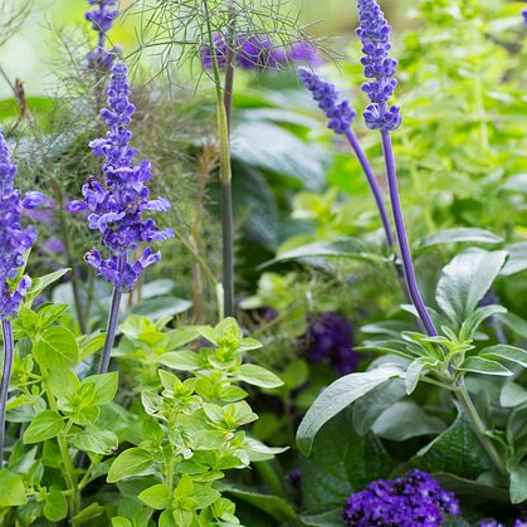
Prompt: Please work out how wide the purple flower spike at <121, 195> is. Use a full sentence.
Response: In reality, the purple flower spike at <121, 195> is 3 cm wide.

Prompt: Determine the length of the purple flower spike at <121, 195>. Use a full sentence.
Response: The span of the purple flower spike at <121, 195> along its longest direction is 8 cm.

